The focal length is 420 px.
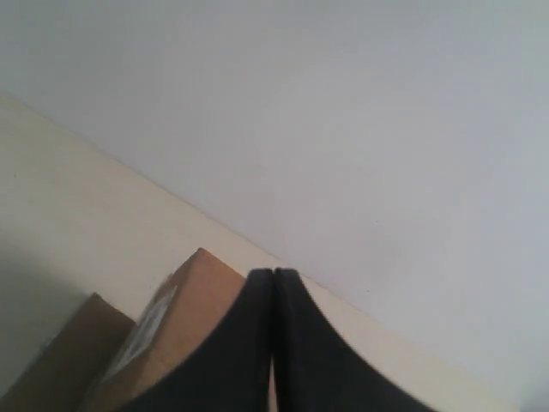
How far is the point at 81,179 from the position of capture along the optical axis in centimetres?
55.6

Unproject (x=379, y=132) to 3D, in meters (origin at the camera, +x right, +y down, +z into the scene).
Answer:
(0.172, -0.087, 0.678)

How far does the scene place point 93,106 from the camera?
24.54 inches

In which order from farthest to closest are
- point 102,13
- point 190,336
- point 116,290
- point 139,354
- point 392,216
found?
point 392,216 > point 102,13 > point 116,290 > point 190,336 > point 139,354

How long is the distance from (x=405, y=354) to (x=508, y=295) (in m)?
0.24

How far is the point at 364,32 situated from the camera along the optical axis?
60.8 cm

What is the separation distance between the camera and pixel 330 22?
1.966 ft

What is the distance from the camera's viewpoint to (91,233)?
19.05 inches

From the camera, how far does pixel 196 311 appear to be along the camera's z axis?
1.022 ft

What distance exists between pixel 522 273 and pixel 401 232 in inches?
10.63

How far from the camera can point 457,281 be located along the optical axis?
2.686ft

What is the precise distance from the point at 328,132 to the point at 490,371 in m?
0.68

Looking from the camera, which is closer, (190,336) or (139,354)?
(139,354)

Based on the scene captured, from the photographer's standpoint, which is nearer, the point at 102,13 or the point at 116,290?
the point at 116,290

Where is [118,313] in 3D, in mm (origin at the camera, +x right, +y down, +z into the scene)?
(-147, 121, 407)

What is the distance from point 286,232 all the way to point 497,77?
41.3 cm

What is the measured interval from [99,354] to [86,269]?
10.4 centimetres

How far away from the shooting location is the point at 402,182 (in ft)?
2.36

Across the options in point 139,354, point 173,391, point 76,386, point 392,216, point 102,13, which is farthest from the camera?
point 392,216

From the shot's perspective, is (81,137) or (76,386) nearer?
(76,386)

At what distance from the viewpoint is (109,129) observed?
2.097 feet

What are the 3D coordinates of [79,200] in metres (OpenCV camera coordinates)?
(-0.235, 0.016, 0.517)

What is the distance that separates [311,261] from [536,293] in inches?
18.24
